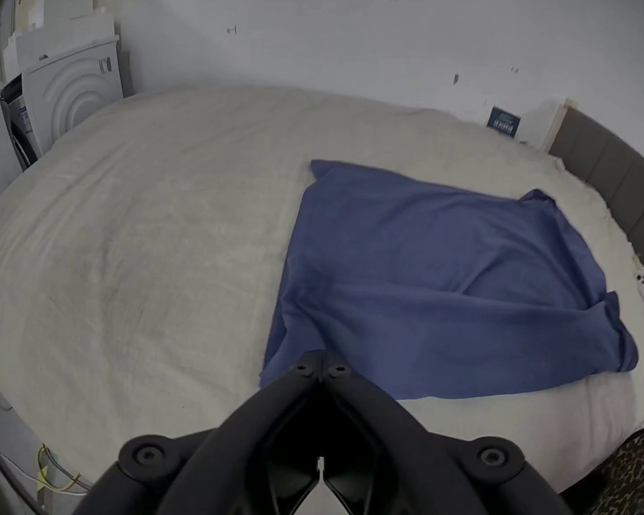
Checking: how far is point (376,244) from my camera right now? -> Roughly 30.3 cm.
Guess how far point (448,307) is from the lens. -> That's 24.6 cm.
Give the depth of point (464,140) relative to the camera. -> I'd say 64.4 cm.
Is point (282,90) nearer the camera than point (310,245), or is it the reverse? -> The closer one is point (310,245).
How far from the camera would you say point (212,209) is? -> Somewhere near 31.4 cm.
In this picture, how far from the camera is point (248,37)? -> Estimated at 75.3 cm.
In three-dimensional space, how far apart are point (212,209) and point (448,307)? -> ~31.5 cm
